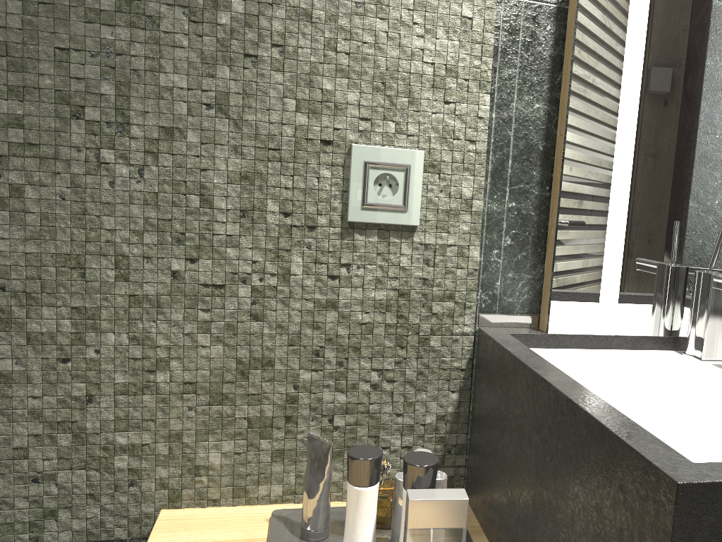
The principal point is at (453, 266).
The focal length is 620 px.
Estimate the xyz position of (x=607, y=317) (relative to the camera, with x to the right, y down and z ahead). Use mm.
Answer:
(283, 95, 1131)

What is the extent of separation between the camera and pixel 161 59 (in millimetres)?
945

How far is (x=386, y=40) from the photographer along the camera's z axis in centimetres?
102

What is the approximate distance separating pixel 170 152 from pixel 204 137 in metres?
0.06

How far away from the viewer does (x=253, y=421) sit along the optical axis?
1.04 m

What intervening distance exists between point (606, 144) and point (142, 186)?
0.77 m

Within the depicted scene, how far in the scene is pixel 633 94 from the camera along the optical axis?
109 cm

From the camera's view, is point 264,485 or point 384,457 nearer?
point 264,485

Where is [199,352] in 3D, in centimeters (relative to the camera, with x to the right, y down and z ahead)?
(-42, 14, 101)

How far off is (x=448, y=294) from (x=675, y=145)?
1.63 feet

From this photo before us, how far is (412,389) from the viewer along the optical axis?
1.10m

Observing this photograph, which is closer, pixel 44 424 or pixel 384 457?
pixel 44 424

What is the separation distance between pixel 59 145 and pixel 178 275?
0.84 ft

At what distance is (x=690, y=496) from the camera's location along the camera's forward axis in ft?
1.74

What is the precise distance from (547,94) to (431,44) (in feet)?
0.74

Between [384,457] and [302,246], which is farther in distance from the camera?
[384,457]

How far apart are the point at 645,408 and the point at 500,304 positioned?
1.00 feet

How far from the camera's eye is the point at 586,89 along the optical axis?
42.1 inches

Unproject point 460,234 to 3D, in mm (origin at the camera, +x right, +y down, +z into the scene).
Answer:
(13, -56, 1092)

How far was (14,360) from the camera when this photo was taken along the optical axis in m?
0.95

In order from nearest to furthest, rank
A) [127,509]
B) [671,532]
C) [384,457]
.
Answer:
1. [671,532]
2. [127,509]
3. [384,457]

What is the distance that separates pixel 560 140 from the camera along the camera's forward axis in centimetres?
109

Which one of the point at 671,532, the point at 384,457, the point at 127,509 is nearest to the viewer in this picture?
the point at 671,532
